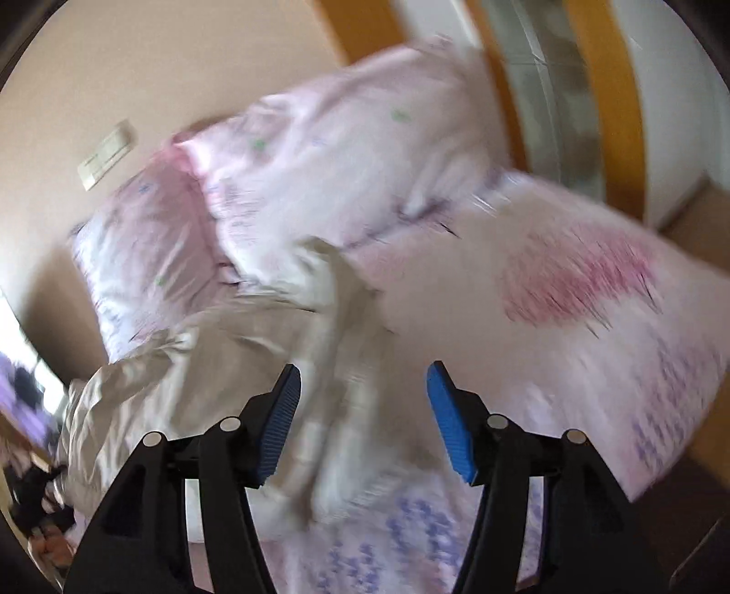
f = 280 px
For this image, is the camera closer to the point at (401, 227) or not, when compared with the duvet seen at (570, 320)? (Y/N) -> N
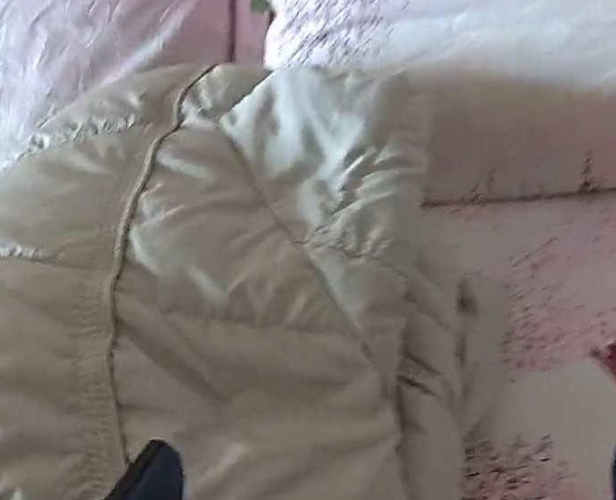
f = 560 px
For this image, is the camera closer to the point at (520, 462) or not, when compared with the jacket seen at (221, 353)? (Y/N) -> N
